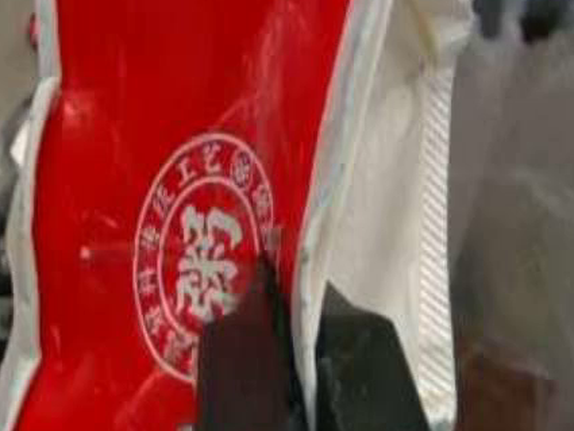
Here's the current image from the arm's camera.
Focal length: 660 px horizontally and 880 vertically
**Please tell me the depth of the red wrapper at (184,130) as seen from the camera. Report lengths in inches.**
5.6

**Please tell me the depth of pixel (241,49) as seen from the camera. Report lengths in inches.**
5.6

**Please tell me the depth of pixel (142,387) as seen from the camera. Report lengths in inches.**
5.3

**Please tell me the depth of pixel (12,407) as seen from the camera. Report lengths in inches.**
5.6

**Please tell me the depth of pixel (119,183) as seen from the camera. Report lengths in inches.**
5.7

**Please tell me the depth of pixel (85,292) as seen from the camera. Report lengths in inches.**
5.6

